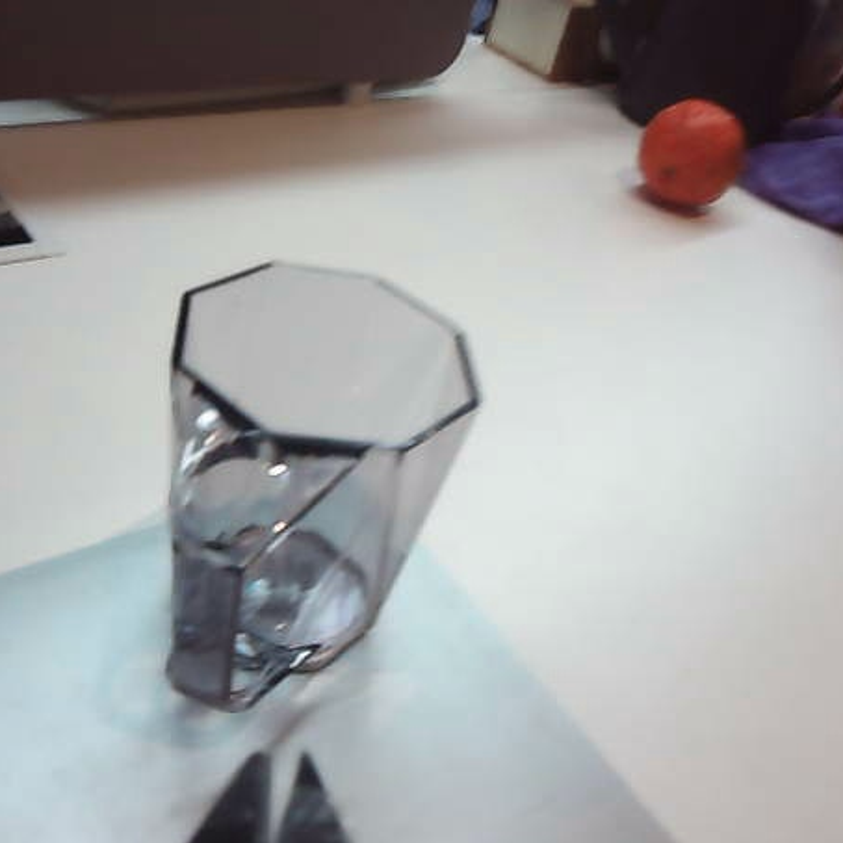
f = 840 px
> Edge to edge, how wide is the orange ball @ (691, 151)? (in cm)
About 7.7 cm, judging by the image.
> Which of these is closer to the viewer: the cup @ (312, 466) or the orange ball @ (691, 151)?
It looks like the cup is nearer.
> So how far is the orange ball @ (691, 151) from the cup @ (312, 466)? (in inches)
Approximately 21.4 in.
